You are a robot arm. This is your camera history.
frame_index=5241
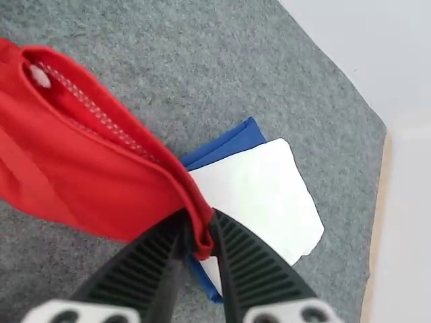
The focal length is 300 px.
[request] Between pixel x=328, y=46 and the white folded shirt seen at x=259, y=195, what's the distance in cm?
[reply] 28.1
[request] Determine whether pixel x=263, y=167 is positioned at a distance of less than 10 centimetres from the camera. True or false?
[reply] false
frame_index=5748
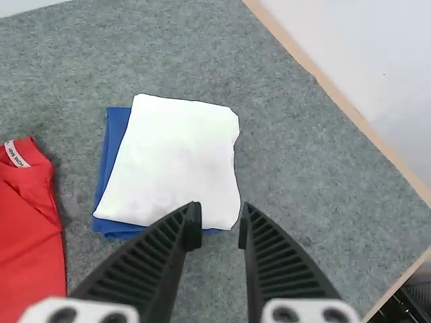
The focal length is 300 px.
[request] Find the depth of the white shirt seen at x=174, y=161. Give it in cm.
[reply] 30.6
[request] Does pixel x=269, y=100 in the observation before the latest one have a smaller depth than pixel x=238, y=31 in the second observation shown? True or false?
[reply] true
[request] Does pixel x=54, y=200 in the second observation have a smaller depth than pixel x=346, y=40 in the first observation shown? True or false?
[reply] true
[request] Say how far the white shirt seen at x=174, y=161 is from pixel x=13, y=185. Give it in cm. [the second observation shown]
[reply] 15.2
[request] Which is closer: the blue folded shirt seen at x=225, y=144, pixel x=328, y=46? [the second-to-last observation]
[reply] blue folded shirt seen at x=225, y=144
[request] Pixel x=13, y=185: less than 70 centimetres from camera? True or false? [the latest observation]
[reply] true
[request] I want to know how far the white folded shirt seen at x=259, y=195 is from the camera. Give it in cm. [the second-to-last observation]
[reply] 28.8
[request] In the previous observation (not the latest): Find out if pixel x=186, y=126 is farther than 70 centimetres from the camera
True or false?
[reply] false
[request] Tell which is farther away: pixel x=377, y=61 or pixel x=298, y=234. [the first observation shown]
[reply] pixel x=377, y=61
